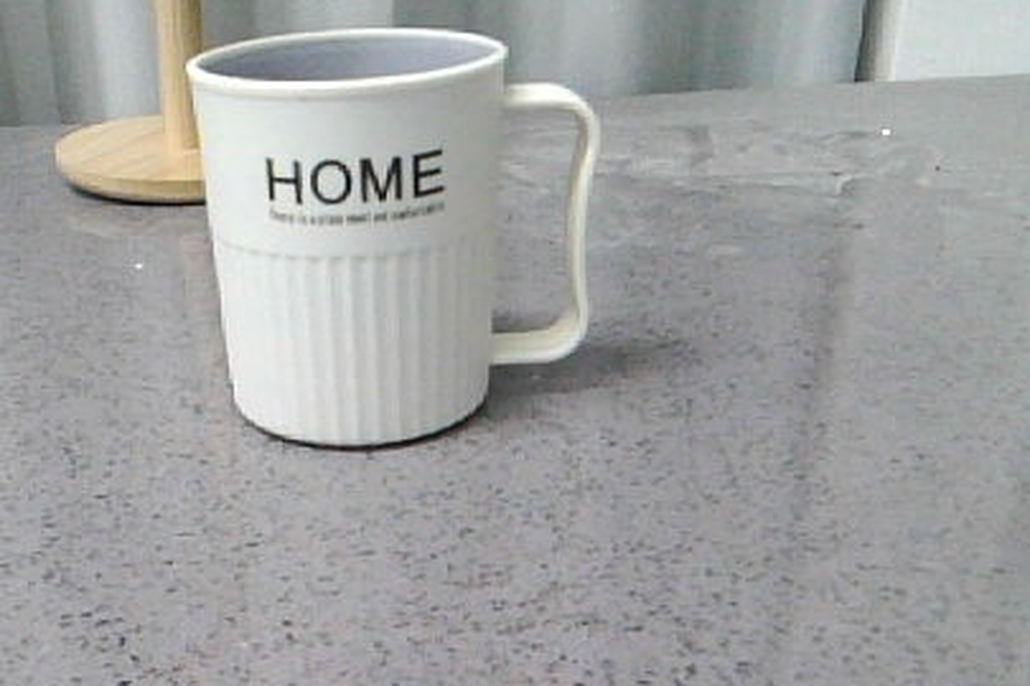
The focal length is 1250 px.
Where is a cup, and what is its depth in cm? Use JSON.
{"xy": [349, 143], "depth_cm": 30.2}
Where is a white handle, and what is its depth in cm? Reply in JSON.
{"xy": [545, 344], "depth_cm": 36.9}
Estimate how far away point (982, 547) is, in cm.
28.8
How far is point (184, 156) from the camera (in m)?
0.600
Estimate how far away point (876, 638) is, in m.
0.260
